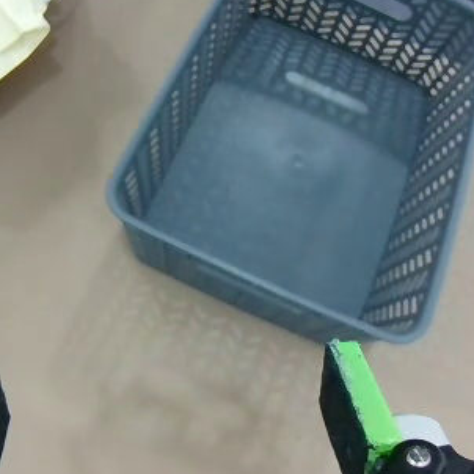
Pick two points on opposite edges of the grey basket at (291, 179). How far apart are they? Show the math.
Physical size ≈ 22.3 cm
Edge pixels: (173, 70), (462, 203)
Size in the image = sqrt((462 - 173)^2 + (203 - 70)^2) = 318 px
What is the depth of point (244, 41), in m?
0.540
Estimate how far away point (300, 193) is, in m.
0.493
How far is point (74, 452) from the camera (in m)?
0.415
